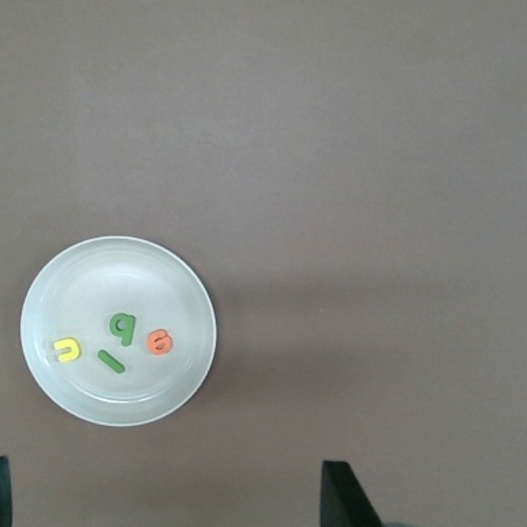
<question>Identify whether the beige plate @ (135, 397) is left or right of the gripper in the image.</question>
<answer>left</answer>
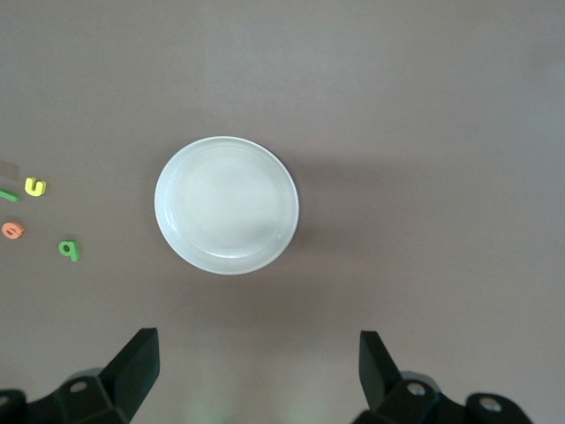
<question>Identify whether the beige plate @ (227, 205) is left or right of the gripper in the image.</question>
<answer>left</answer>
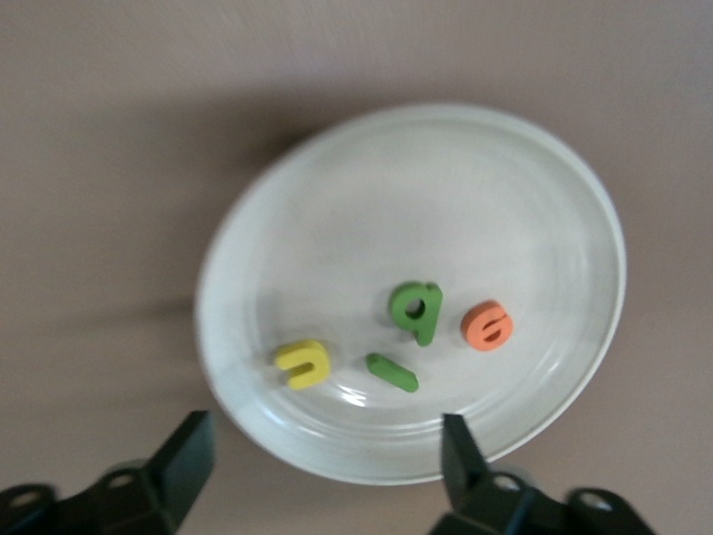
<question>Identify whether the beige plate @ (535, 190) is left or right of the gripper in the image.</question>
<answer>right</answer>
